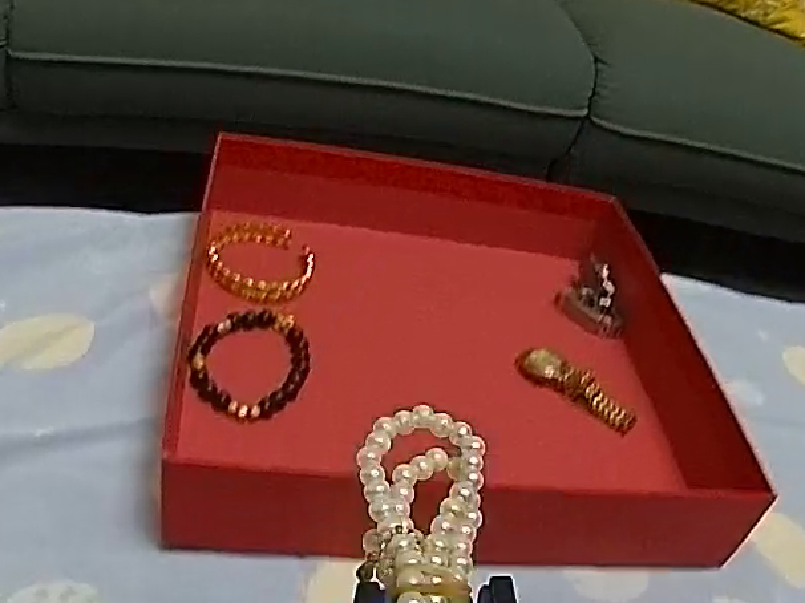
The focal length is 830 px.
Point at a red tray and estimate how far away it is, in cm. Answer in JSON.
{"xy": [439, 278], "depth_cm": 45.7}
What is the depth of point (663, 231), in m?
1.325
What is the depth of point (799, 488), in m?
0.405
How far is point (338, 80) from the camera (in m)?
0.870
